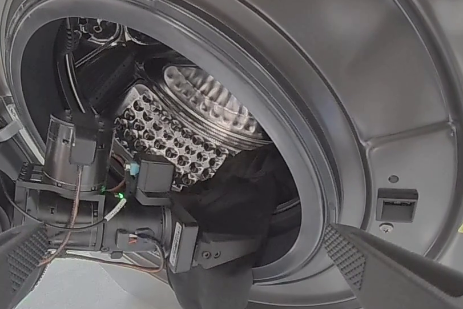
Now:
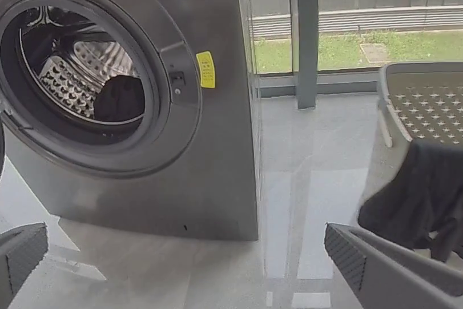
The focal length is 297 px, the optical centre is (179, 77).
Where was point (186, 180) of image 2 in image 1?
out of view
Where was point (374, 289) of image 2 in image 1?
on the gripper
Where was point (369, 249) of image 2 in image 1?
on the gripper
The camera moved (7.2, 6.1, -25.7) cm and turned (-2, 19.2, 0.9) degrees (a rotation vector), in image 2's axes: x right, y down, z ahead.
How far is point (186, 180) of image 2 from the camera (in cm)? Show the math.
Same point in image 1: out of view, so can't triangulate
Estimated depth ≈ 53.7 cm
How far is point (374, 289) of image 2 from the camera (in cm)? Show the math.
Same point in image 1: it moves with the camera, so can't triangulate
Estimated depth ≈ 6.3 cm
